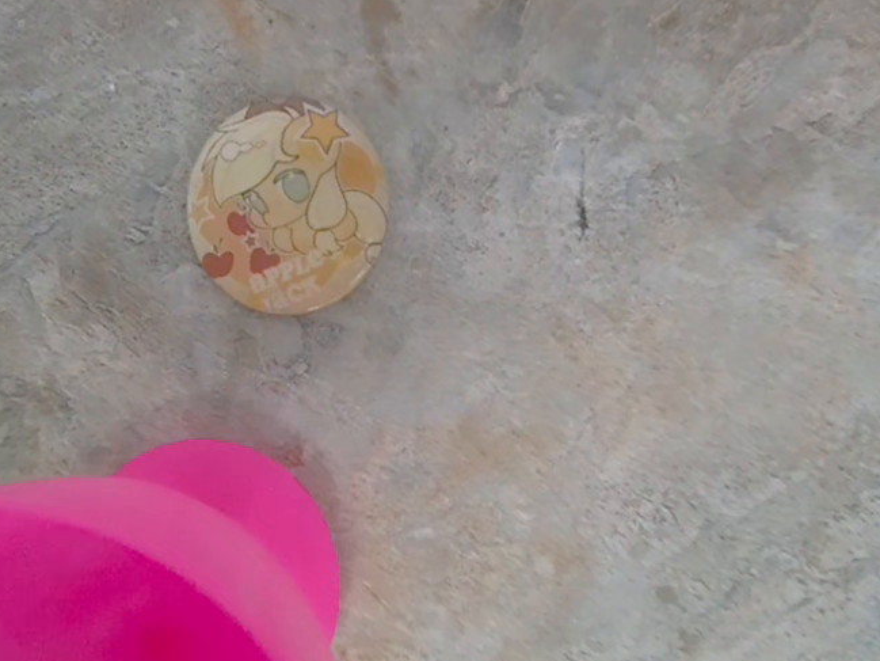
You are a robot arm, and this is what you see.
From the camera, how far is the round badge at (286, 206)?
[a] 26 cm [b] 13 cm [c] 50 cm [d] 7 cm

[a] 26 cm

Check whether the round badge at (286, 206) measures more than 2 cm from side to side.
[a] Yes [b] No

[a] Yes

